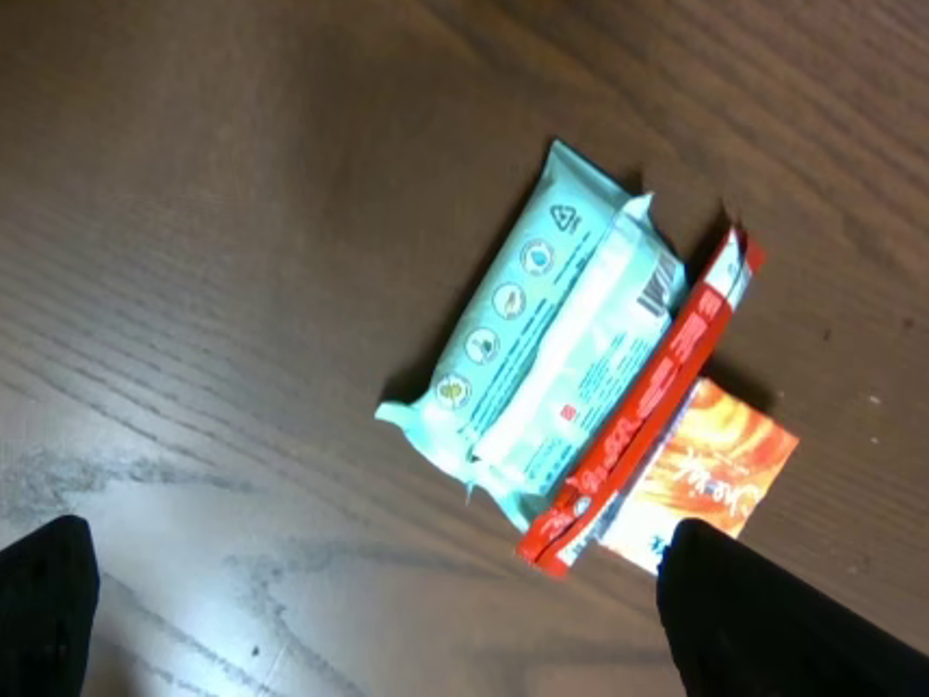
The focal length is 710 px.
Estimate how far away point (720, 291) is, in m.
0.262
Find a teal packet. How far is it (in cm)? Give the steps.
Location: (564, 325)
Edge pixels: (452, 476), (636, 197)
Size in the image = √((636 - 452)² + (476 - 197)²) = 334 px
Real size ≈ 12.4 cm
Distance from the camera = focal length × real size / size in the image = 710 × 12.4 / 334 = 26.4 cm
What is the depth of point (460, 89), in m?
0.264
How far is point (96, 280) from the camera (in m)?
0.255
